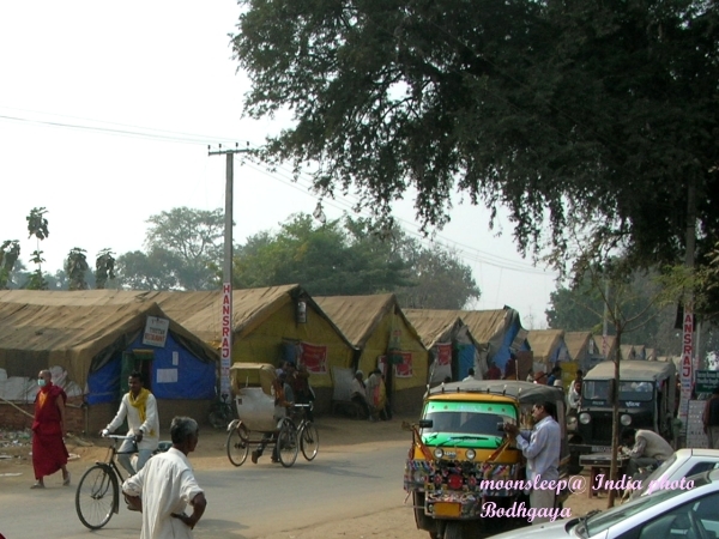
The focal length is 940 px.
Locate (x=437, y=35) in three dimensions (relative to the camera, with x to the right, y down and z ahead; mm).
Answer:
(1745, -5207, 20875)

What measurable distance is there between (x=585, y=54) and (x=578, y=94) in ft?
6.05

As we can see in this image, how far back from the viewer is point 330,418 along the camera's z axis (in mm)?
28797

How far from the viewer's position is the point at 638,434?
12211mm

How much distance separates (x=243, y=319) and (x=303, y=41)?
810 cm

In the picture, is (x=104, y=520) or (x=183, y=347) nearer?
(x=104, y=520)

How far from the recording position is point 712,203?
2306 centimetres

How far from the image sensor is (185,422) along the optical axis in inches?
233

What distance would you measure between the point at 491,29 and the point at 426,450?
13.3m

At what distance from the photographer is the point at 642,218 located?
74.9 feet

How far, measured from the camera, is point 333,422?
2794 cm

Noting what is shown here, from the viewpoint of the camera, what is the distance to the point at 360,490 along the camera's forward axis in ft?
49.1

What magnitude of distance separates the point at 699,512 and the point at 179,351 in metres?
19.3

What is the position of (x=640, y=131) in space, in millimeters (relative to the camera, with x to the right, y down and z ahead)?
(6073, -2991, 20297)

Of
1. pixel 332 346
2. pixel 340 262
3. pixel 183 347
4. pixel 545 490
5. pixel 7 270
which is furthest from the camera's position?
pixel 340 262

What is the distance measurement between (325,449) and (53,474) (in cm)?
707

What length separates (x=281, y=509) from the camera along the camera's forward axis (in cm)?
1267

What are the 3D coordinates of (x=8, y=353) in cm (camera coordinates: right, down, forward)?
(-801, 193, 2145)

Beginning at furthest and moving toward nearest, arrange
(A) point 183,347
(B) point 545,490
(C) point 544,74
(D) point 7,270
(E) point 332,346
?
(D) point 7,270 > (E) point 332,346 > (A) point 183,347 > (C) point 544,74 > (B) point 545,490

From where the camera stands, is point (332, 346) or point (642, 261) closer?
point (642, 261)

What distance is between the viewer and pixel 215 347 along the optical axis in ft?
84.4

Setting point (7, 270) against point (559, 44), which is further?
point (7, 270)

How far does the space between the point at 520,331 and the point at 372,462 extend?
957 inches
